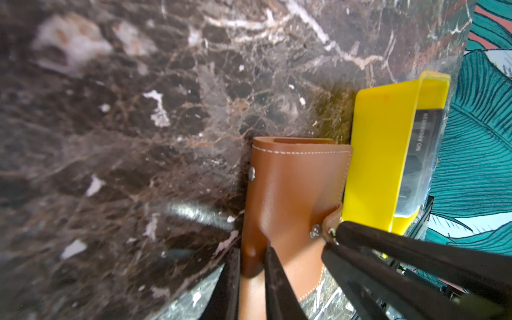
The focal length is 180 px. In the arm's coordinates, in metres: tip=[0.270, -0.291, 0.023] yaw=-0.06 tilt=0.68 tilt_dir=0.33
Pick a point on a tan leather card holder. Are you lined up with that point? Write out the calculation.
Tan leather card holder: pixel (296, 188)
Where the gripper would land, going straight down: (249, 258)
Offset right in the picture ≈ 0.025 m
Offset up in the picture ≈ 0.034 m
Picture right, in the arm's axes = (cos(yaw), sin(yaw)) = (cos(-0.06), sin(-0.06)) = (0.998, -0.060)
Picture up, in the arm's axes = (-sin(yaw), cos(yaw)) = (0.060, 0.998)
Move = offset right · picture right + offset up · picture up = 0.025 · (0.998, -0.060) + 0.034 · (0.060, 0.998) = (0.027, 0.032) m
Target = tip + move = (0.270, -0.291) + (0.027, 0.032) = (0.297, -0.259) m
Length of the move = √(0.027² + 0.032²) = 0.042 m
Lined up (within 0.02 m)? 0.042 ≥ 0.02, so no
